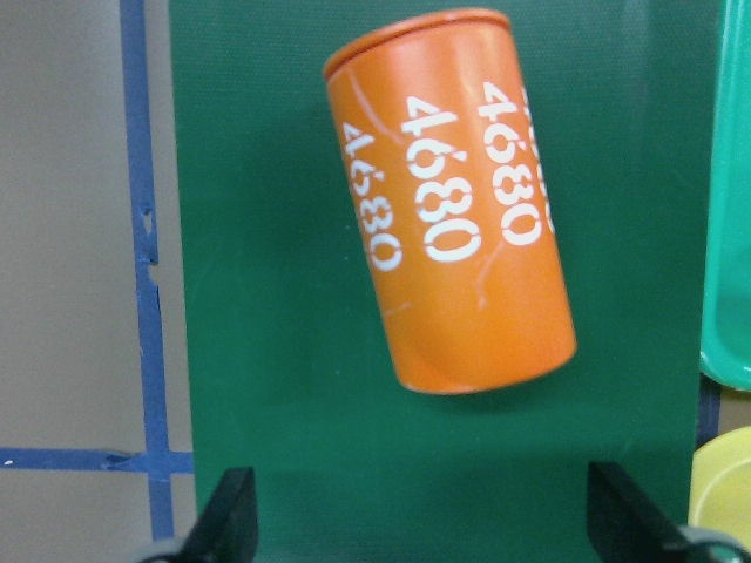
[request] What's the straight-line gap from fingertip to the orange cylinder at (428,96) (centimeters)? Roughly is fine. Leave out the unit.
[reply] 11
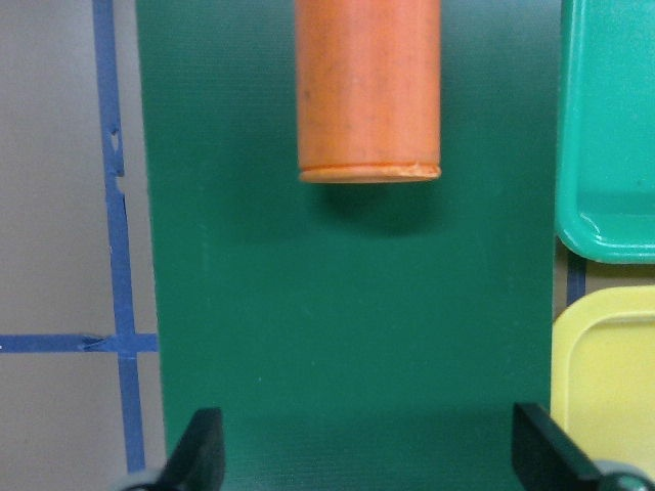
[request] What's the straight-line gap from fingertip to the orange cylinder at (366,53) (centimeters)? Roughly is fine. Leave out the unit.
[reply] 11
